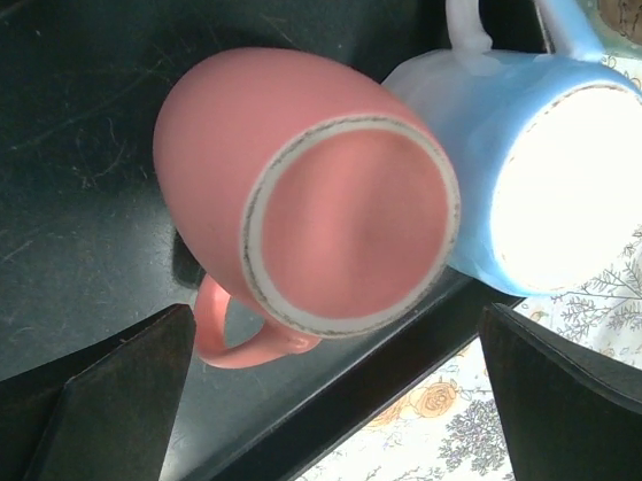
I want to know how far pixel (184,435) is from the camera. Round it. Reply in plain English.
It's 24 cm away.

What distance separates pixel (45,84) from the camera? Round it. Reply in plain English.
17 cm.

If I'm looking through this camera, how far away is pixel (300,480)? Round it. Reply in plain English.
It's roughly 28 cm from the lens.

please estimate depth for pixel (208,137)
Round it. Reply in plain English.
13 cm, roughly.

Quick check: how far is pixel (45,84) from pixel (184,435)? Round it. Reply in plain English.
About 17 cm apart.

